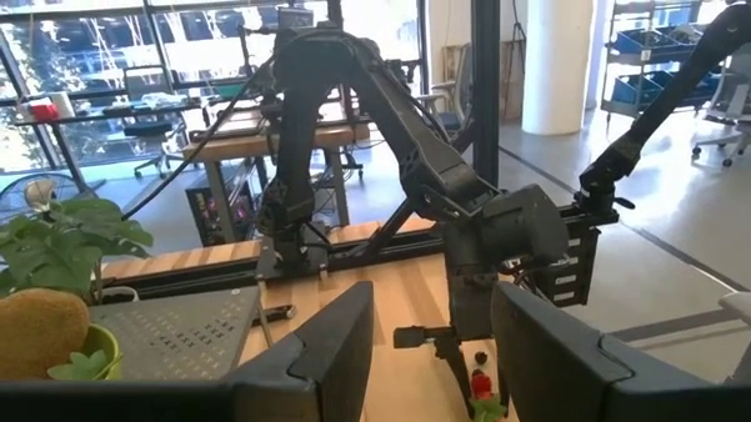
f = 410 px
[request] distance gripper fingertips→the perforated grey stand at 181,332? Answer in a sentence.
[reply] The gap between the jaw tips and the perforated grey stand at 181,332 is about 362 millimeters.
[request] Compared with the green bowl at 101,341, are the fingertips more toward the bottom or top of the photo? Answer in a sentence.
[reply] The fingertips are nearer the top of the photo than the green bowl at 101,341.
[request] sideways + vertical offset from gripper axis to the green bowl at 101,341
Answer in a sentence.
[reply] To center the green bowl at 101,341 on the tool axis, the gripper moves 213 millimeters left and 108 millimeters down.
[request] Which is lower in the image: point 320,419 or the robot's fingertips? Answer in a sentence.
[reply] Point 320,419 is lower in the image.
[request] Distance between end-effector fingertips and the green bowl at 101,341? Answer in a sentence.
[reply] From the end effector fingertips to the green bowl at 101,341 it is 272 millimeters.
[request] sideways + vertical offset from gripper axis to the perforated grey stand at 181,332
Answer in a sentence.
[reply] In the end effector's frame, pointing the fingers straight at the perforated grey stand at 181,332 calls for a shift of 222 millimeters left and 170 millimeters down.
